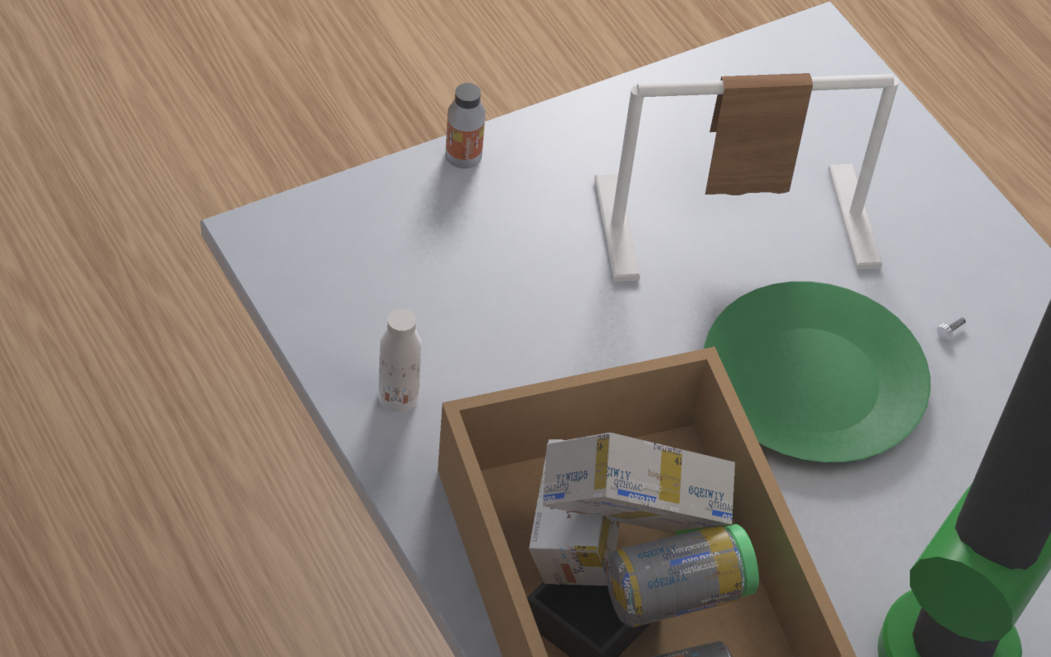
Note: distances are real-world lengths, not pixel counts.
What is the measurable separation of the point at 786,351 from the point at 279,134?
1.352 meters

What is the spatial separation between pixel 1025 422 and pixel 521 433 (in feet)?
2.002

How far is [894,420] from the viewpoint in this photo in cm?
243.4

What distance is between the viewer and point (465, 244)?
8.435 feet

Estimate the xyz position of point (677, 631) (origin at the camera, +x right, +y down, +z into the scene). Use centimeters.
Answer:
(15.5, 30.8, 225.8)

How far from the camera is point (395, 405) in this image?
7.879 ft

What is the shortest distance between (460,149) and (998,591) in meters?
0.895

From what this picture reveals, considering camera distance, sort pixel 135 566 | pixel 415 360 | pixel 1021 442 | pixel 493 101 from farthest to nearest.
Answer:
pixel 493 101 → pixel 135 566 → pixel 415 360 → pixel 1021 442

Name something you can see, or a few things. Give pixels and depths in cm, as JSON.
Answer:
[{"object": "box", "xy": [639, 483], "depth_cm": 211.1}, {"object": "plate", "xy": [822, 370], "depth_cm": 248.5}]

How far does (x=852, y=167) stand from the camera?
2.676 metres

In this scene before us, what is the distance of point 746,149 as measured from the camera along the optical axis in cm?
249.9

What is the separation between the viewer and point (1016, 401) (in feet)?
6.274

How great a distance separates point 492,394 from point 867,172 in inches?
22.48

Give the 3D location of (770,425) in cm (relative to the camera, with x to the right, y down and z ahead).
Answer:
(26.8, 10.6, 242.4)

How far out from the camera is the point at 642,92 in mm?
2417

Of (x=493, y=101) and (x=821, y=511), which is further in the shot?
(x=493, y=101)

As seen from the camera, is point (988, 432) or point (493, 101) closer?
point (988, 432)

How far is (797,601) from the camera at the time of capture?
7.240 ft
